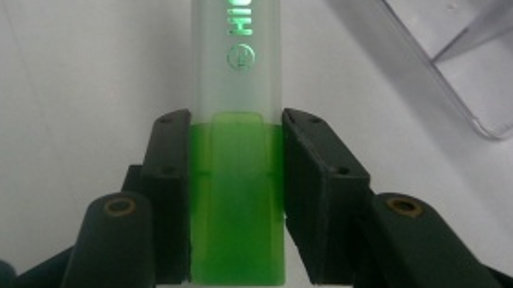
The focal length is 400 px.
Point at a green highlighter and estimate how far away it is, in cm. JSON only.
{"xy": [237, 257], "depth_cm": 8.5}
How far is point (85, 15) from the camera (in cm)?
19.2
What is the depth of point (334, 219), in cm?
7.2
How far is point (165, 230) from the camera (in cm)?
7.6
